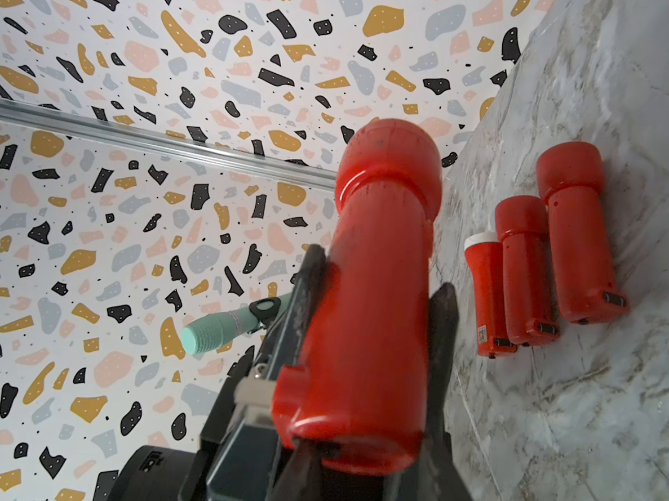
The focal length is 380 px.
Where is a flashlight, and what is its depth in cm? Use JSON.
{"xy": [375, 313], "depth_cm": 10.0}
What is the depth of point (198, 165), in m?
0.817
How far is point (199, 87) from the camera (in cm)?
67.0
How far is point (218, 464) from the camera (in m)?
0.117
